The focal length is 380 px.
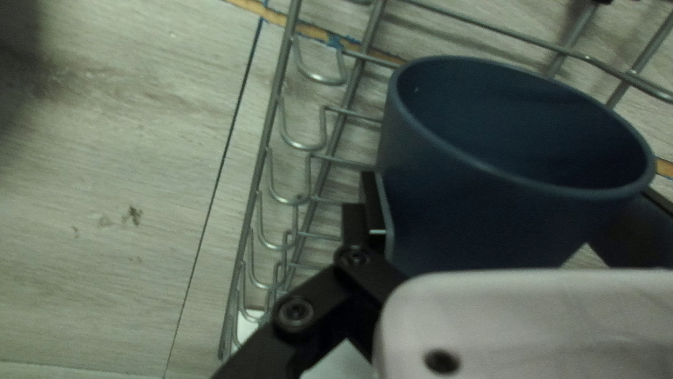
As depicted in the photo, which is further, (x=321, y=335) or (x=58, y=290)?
(x=58, y=290)

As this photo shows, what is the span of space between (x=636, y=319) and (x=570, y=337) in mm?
15

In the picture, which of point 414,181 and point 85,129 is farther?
point 85,129

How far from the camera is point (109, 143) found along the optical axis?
197 millimetres

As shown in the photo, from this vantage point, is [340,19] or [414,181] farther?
[340,19]

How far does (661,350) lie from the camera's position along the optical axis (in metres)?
0.065

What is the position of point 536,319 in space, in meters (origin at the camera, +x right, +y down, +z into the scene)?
(0.038, 0.024, 0.070)

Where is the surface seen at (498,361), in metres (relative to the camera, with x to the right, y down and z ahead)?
(0.028, 0.029, 0.064)

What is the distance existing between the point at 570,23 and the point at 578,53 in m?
0.015

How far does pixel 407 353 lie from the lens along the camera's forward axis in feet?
0.219

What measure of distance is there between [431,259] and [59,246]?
229 mm

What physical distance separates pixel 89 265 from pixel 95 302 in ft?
0.124

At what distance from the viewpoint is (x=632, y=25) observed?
185mm

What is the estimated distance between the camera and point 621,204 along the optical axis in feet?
0.352

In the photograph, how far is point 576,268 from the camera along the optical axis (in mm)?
289

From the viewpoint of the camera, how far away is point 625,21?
0.184 metres

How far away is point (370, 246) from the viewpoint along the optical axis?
111mm
